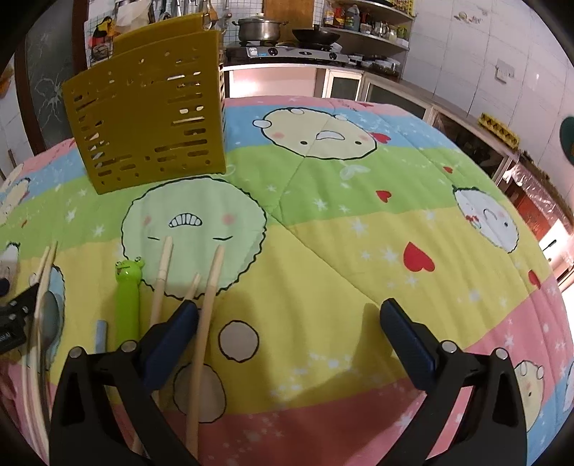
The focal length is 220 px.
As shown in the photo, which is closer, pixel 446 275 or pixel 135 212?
pixel 446 275

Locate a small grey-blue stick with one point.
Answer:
[101,333]

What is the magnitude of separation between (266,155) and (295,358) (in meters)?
0.184

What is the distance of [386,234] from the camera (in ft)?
0.491

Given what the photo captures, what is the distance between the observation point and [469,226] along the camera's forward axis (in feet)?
0.520

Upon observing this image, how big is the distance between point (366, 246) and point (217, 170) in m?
0.146

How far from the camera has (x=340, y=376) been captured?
0.092 meters

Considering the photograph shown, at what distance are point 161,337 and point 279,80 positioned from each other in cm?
130.2

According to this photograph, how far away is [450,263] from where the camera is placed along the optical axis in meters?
0.134

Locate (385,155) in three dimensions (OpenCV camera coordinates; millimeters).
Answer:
(111, -91, 223)

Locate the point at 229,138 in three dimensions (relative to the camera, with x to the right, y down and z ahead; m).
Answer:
(-0.068, -0.114, 0.235)

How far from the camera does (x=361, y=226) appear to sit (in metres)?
0.154

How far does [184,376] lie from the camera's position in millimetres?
87

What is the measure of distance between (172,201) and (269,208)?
81 millimetres

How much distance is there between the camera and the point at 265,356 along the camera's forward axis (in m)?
0.098

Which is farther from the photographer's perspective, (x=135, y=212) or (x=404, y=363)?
(x=135, y=212)

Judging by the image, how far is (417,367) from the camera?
0.210 feet

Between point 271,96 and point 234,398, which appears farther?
point 271,96
